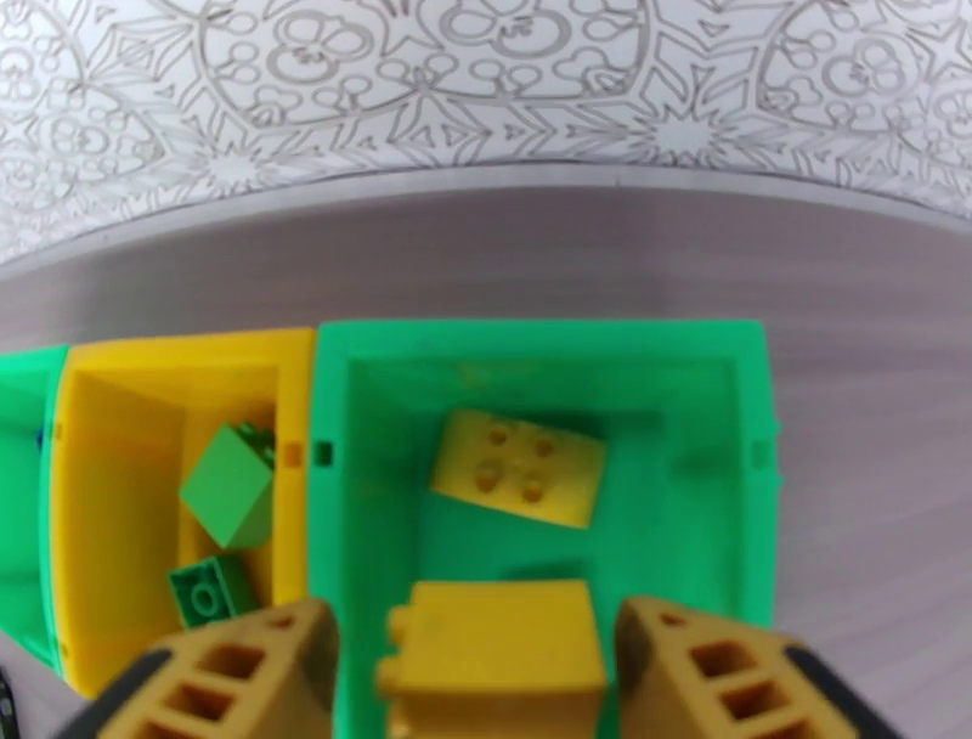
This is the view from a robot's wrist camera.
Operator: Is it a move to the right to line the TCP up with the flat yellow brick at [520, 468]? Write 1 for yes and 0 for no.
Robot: 1
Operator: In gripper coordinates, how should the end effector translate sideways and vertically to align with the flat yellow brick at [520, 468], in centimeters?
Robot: 1.1 centimeters right, then 2.3 centimeters down
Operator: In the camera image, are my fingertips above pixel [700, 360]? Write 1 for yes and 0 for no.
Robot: 0
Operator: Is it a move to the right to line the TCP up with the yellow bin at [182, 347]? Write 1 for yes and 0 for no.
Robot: 0
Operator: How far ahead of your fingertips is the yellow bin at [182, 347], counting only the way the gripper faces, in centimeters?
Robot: 7.0 centimeters
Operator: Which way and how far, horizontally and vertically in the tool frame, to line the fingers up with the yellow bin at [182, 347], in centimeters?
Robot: 9.6 centimeters left, then 2.8 centimeters up
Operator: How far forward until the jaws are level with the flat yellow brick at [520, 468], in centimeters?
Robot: 8.0 centimeters
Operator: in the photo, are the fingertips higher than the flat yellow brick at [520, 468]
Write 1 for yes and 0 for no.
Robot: 0
